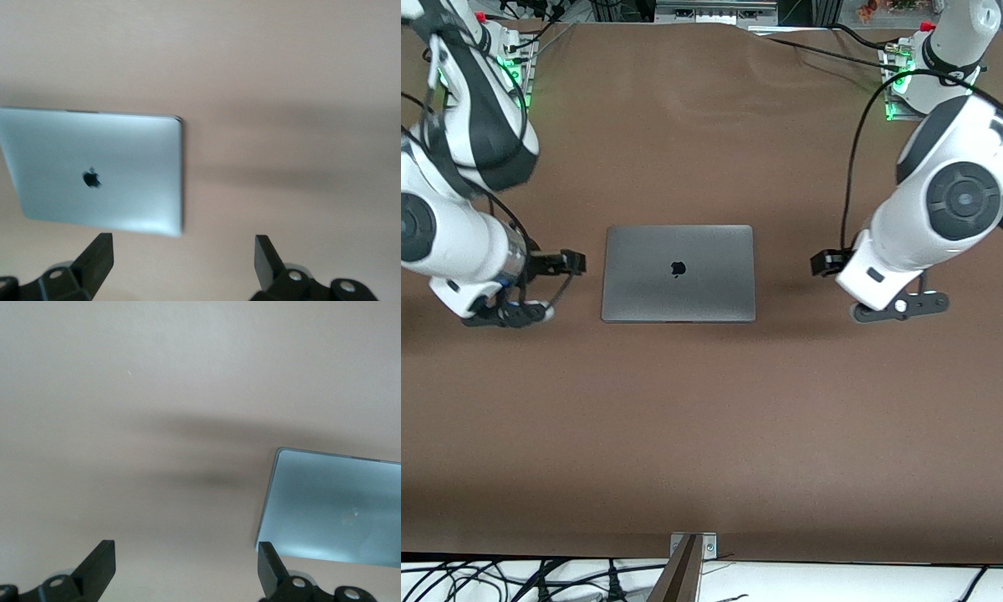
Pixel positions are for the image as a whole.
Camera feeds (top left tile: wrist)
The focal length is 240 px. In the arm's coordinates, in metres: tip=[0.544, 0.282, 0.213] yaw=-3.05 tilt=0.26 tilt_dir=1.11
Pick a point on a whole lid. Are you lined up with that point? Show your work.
Whole lid: pixel (94, 172)
Going straight down, the gripper lands at: (212, 145)
Error right in the picture ≈ -0.192 m
Error up in the picture ≈ -0.051 m
Picture right, in the arm's axes = (cos(yaw), sin(yaw)) = (cos(-3.05), sin(-3.05)) = (-0.996, -0.091)
Picture up, in the arm's axes = (-sin(yaw), cos(yaw)) = (0.091, -0.996)
Move = error right × picture right + error up × picture up = -0.192 × (-0.996, -0.091) + (-0.051) × (0.091, -0.996) = (0.187, 0.068) m
New position = tip + move = (0.544, 0.282) + (0.187, 0.068) = (0.731, 0.350) m
Distance to move = √(0.187² + 0.068²) = 0.199 m
Lined up (within 0.02 m)? 0.199 ≥ 0.02, so no
